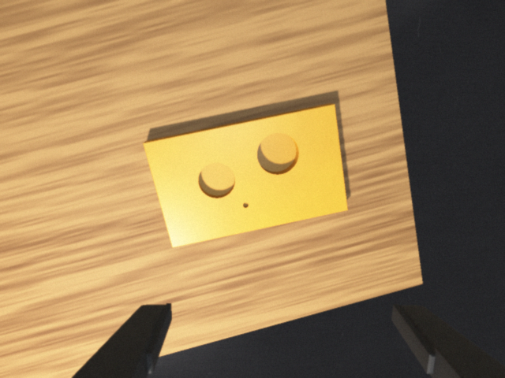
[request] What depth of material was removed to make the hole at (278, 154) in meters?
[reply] 0.01
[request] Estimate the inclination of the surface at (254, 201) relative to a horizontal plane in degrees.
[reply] 0
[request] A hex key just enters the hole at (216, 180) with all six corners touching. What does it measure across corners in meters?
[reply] 0.03
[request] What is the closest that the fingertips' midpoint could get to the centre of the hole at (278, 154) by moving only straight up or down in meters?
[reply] 0.03
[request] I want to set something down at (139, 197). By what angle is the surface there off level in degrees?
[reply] 0
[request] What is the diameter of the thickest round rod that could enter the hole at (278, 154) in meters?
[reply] 0.03
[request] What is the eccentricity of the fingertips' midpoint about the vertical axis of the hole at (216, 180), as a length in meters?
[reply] 0.02
